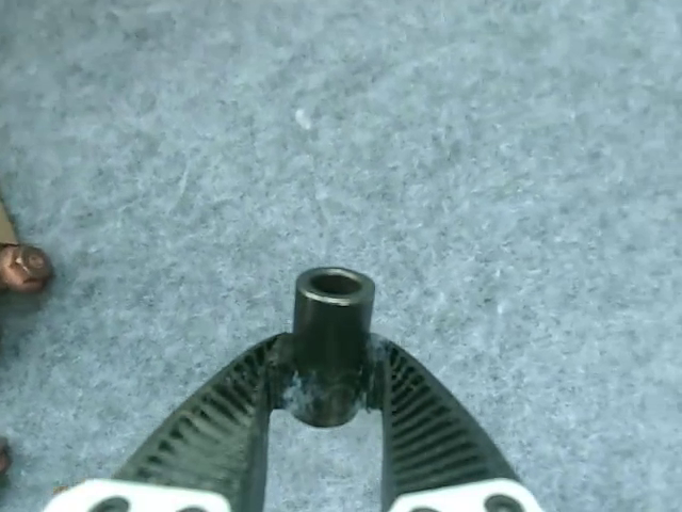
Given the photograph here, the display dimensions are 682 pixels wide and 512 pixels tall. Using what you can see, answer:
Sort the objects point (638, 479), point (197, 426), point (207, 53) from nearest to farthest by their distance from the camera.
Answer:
1. point (197, 426)
2. point (638, 479)
3. point (207, 53)

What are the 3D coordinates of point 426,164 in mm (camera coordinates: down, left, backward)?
(-34, -28, -180)

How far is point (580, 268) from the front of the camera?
0.559ft

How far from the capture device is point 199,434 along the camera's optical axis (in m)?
0.088

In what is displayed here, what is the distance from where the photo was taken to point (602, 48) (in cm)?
17.4

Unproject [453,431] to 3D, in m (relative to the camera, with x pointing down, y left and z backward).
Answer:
(0.033, -0.019, -0.091)

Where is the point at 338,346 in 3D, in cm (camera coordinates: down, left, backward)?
(2.0, 0.3, -10.6)

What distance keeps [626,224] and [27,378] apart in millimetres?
240

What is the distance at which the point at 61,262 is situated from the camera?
19.9cm

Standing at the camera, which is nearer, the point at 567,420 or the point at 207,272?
the point at 567,420

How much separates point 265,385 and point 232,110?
0.412 ft

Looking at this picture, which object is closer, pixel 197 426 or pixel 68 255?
pixel 197 426

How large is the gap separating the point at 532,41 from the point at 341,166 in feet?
0.274

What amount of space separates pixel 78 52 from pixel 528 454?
0.238m

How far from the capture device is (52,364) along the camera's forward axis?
197mm

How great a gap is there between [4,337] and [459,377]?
18.7 centimetres

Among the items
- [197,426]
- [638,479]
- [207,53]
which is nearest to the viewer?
[197,426]

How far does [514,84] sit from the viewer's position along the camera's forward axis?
17.7cm

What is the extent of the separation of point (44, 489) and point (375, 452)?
13.7 centimetres

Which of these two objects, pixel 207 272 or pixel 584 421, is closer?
pixel 584 421

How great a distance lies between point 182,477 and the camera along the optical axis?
0.079 metres

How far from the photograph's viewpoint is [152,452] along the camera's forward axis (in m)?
0.083

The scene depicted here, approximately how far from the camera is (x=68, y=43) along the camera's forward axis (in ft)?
0.670
